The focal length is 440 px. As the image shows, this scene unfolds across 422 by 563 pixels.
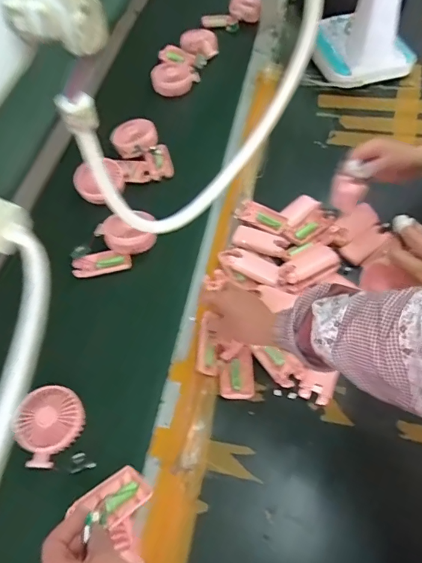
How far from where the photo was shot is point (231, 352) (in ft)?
2.193

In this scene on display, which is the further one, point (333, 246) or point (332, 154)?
point (332, 154)

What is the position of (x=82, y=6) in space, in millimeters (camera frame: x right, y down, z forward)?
(-43, -91, 144)

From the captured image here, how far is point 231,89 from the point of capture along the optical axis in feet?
3.943

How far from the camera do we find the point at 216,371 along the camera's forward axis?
67.2 cm

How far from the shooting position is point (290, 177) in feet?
3.387

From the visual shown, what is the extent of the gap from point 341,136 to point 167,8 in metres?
1.010

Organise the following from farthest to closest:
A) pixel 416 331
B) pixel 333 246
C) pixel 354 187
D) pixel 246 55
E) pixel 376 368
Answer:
1. pixel 246 55
2. pixel 333 246
3. pixel 354 187
4. pixel 376 368
5. pixel 416 331

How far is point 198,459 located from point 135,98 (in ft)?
3.970

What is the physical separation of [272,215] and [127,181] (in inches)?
12.07

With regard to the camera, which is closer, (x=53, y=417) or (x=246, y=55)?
(x=53, y=417)

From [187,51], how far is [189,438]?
3.221ft

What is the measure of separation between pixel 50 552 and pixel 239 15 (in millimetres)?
1348

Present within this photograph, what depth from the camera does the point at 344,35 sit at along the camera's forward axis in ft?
3.595

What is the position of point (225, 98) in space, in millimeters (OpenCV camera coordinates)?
(39, -485, 1162)

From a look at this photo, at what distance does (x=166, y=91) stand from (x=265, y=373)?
0.751 meters

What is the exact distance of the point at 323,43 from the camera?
1085 mm

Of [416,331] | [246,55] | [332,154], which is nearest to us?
[416,331]

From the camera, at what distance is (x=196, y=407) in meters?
0.649

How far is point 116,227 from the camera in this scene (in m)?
0.767

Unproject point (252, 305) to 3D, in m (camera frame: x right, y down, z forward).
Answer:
(0.053, 0.031, 0.572)

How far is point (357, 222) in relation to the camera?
819 millimetres

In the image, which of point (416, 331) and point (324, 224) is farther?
point (324, 224)
